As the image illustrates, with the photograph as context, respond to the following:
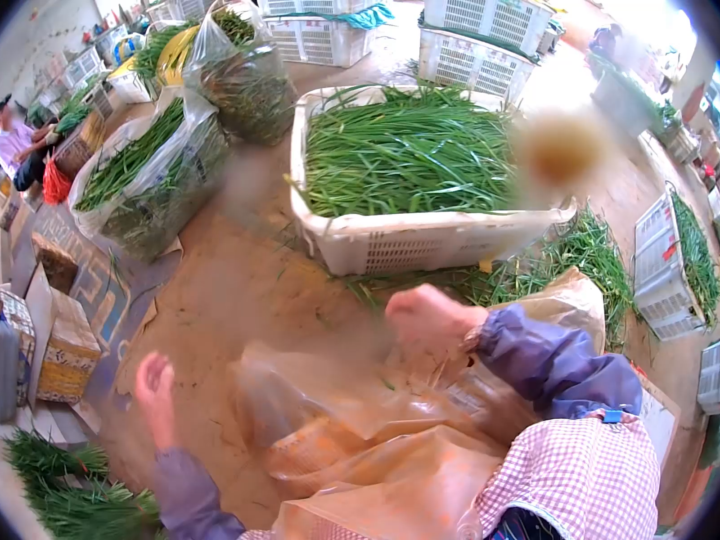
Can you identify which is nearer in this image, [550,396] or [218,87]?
[550,396]

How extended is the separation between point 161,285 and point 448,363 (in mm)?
937

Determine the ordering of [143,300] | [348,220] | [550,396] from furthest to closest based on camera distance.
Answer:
1. [143,300]
2. [348,220]
3. [550,396]

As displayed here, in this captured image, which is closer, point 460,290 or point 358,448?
point 358,448

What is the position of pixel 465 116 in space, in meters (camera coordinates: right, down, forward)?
(0.295, -0.422, 0.638)

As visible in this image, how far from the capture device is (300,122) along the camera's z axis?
590 millimetres

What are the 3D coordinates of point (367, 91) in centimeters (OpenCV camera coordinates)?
(2.5, -48.8, 64.3)

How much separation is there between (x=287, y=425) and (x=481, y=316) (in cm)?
30.0

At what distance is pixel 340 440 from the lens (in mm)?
331

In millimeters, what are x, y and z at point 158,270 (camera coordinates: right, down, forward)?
(-747, 0, 825)

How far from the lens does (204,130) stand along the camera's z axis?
2.366 feet

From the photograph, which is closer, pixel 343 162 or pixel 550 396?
pixel 550 396

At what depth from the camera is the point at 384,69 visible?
1.32 meters

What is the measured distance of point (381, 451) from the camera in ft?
0.98

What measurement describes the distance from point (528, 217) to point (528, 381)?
36.4 cm

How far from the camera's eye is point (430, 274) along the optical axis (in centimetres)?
82.9

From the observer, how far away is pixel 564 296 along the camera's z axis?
376 millimetres

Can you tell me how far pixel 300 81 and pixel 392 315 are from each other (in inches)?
48.05

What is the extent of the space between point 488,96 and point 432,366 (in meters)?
0.80

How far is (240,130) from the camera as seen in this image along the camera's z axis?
1.00 metres

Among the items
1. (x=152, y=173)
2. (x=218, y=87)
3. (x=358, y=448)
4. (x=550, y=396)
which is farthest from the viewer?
(x=218, y=87)

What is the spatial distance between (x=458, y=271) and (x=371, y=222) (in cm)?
44.8

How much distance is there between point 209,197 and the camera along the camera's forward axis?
869 mm
